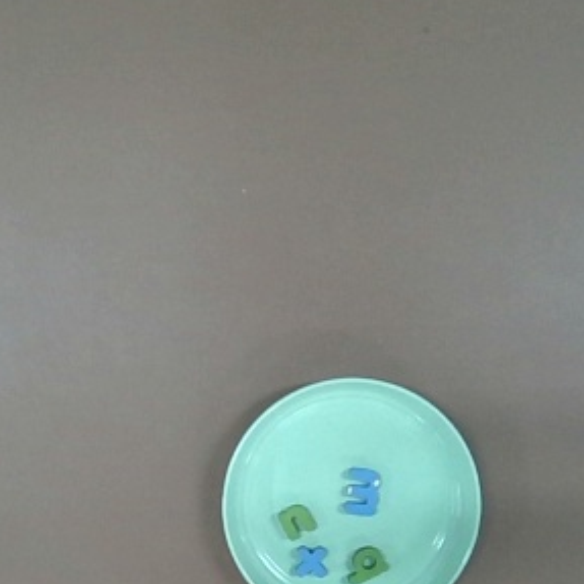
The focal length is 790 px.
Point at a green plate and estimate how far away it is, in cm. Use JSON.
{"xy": [353, 487], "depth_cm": 63.1}
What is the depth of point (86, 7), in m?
0.612
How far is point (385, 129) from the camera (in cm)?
61.7
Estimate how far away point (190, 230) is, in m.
0.624
